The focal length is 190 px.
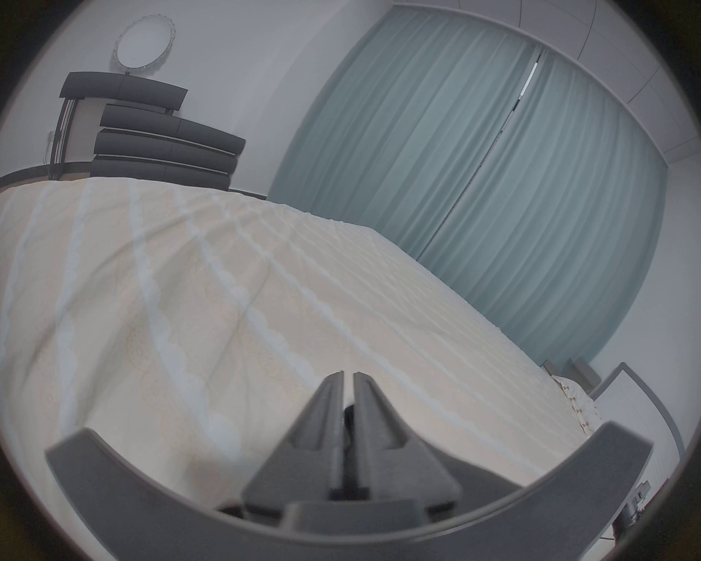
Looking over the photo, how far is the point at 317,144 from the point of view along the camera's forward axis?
4.824 ft

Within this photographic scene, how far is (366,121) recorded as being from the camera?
1245 mm

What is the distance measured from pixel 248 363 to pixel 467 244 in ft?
4.334

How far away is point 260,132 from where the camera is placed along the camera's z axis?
1.305 meters

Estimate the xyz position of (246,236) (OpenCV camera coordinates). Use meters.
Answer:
(-0.150, -0.065, 0.253)

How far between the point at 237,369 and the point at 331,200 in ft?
5.119

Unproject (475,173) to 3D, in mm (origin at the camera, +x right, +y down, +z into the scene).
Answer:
(822, -699, 993)

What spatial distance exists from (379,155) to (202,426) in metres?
1.585

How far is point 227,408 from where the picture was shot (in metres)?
0.083

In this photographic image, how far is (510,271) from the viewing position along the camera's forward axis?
991 millimetres

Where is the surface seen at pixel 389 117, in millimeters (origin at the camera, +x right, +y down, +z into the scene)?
(307, -1253, 1157)

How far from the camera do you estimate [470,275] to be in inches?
43.93

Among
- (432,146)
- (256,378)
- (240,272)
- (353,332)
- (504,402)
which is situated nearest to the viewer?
(256,378)

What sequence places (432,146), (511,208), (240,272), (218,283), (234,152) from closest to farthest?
(218,283) → (240,272) → (511,208) → (432,146) → (234,152)

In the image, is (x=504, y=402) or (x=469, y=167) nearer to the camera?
(x=504, y=402)

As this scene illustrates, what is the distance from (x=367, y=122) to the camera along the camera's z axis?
1.242 metres

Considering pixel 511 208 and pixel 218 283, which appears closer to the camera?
pixel 218 283

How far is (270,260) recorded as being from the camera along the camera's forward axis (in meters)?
0.236

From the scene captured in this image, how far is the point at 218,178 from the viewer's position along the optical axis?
132.3 centimetres

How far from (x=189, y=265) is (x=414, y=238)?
1.281 meters

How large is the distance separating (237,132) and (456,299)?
2.155 meters

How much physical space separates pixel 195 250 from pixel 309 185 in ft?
5.362

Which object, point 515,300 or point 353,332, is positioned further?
point 515,300
